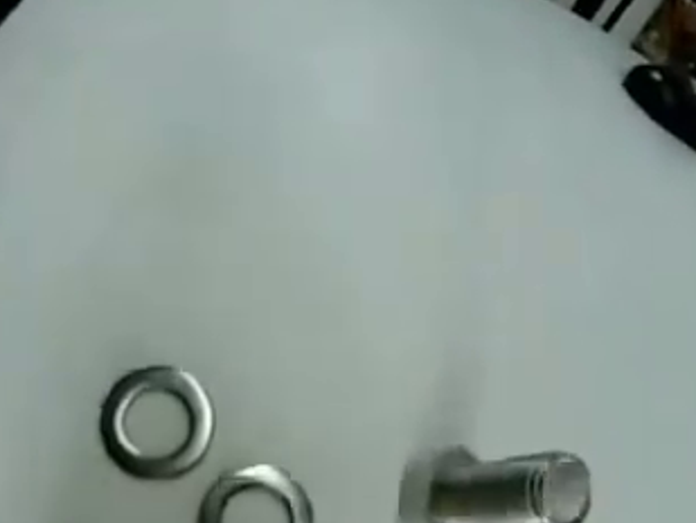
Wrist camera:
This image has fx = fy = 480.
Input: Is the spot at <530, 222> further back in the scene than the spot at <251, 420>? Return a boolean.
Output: true
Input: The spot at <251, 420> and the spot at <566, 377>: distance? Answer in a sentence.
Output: It's about 12.6 cm.
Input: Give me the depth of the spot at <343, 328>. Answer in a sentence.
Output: The camera is 16.0 cm from the spot at <343, 328>.
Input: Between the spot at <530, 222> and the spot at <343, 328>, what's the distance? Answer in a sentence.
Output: It's about 10.6 cm.
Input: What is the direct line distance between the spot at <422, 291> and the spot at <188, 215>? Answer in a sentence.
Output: My estimate is 8.9 cm.
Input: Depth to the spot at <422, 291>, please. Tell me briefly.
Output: Close to 17.4 cm.
